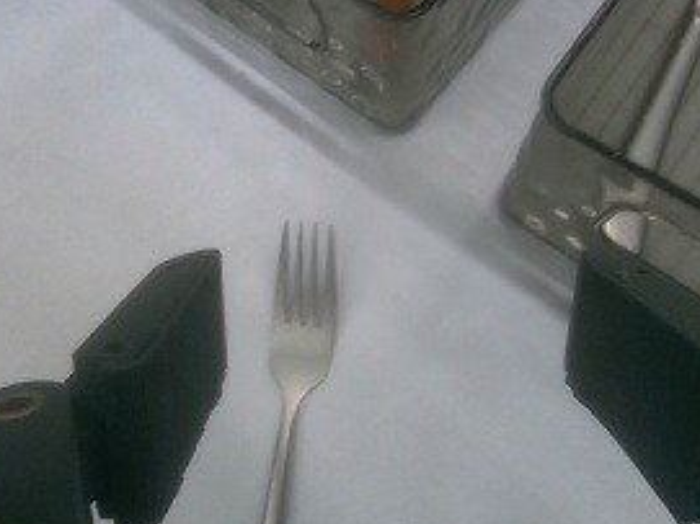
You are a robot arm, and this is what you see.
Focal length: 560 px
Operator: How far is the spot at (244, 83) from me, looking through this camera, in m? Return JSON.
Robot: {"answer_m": 0.239}
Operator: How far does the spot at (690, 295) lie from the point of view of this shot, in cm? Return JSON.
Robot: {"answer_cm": 8.1}
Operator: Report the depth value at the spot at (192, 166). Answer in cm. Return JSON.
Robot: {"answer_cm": 23.2}
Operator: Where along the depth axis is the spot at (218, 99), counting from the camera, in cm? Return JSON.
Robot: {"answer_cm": 23.8}
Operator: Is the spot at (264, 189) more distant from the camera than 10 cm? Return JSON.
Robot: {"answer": true}
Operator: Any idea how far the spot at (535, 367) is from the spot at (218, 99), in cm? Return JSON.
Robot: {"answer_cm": 16.8}
